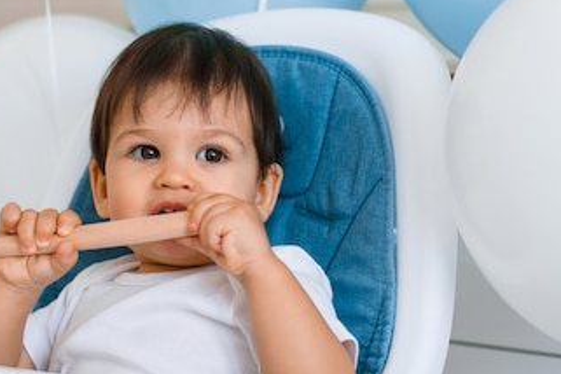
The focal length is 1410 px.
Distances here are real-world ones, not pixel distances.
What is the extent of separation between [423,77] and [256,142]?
162 millimetres

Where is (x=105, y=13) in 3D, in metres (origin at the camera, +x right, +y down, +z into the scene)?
(-0.31, -0.31, 2.48)

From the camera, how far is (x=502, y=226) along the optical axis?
108 centimetres

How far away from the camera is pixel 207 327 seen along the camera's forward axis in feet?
4.01

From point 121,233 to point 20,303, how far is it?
7.3 inches

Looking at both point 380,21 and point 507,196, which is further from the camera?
point 380,21

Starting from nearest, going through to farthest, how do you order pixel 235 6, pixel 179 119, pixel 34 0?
pixel 179 119, pixel 235 6, pixel 34 0

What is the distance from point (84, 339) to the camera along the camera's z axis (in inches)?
48.4

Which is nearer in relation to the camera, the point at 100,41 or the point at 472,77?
the point at 472,77

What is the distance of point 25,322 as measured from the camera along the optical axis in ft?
4.18

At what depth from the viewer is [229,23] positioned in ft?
4.65

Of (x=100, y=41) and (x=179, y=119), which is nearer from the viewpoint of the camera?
(x=179, y=119)

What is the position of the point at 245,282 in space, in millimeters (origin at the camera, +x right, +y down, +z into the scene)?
(-28, 76, 1132)

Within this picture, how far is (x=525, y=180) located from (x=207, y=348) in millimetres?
327

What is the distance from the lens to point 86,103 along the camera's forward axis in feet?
5.16

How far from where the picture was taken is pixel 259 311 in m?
1.13

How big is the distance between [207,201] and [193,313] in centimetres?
14

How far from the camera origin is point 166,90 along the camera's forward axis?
4.20 ft

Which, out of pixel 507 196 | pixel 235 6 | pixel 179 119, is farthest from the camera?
pixel 235 6

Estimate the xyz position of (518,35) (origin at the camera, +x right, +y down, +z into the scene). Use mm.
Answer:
(177, -113, 1063)

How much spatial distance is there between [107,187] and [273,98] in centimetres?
18

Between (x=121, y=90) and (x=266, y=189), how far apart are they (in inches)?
6.5

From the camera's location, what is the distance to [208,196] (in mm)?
1140
